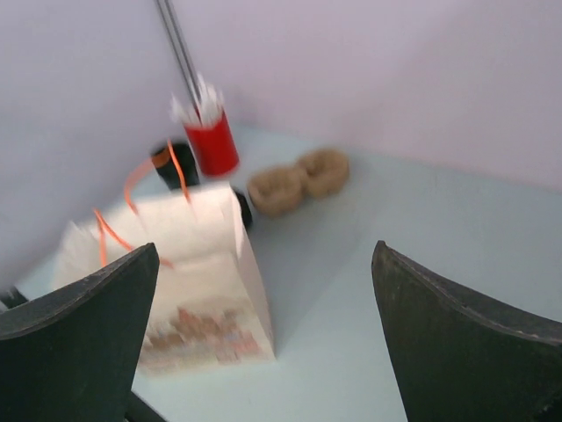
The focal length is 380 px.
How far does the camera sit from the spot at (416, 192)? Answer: 31.5 inches
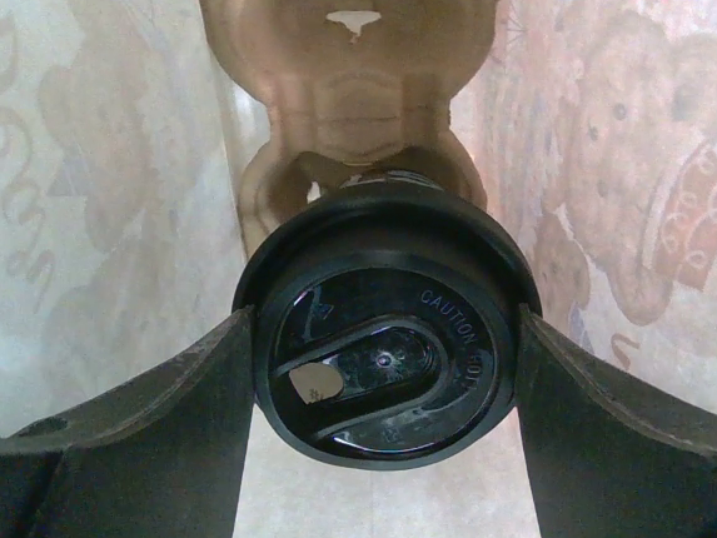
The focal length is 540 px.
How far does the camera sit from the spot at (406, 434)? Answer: 6.0 inches
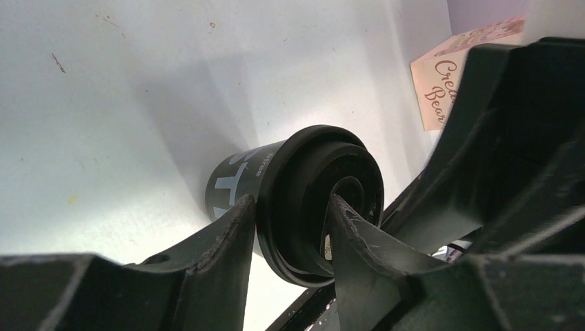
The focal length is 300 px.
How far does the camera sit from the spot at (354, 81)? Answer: 13.6 inches
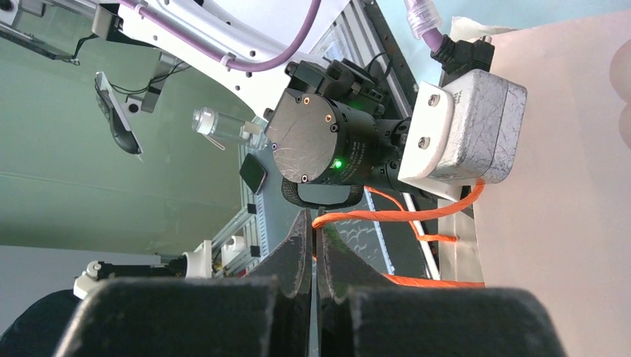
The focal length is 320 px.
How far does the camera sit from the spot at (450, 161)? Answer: 5.1 inches
